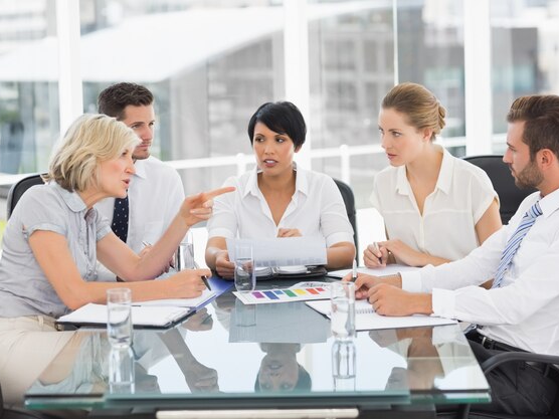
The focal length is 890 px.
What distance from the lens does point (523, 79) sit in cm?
735

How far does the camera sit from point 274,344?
87.5 inches

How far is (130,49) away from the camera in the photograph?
624 centimetres

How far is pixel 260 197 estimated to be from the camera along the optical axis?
366cm

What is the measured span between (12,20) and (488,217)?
3.64 metres

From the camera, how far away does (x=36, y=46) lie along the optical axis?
229 inches

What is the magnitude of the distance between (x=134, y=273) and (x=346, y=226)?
0.93 meters

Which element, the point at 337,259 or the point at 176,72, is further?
the point at 176,72

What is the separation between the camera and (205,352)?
217cm

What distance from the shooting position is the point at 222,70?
6655 mm

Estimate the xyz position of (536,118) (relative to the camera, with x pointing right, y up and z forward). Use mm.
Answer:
(776, 276, 2689)

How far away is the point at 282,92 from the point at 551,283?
4511mm

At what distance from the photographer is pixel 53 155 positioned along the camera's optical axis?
2.93 meters

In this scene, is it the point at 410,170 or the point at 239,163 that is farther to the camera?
the point at 239,163

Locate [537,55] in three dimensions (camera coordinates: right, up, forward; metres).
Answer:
(2.12, 1.26, 7.31)

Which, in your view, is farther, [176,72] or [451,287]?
[176,72]

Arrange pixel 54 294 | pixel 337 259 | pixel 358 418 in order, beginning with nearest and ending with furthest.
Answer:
pixel 358 418
pixel 54 294
pixel 337 259

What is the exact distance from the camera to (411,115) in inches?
139

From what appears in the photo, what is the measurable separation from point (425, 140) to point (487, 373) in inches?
55.4

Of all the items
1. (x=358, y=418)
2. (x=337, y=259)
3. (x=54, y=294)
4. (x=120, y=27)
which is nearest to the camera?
(x=358, y=418)

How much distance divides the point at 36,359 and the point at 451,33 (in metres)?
5.65

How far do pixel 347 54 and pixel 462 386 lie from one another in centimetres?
548

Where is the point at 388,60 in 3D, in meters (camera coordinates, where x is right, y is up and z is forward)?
(0.89, 1.21, 7.22)
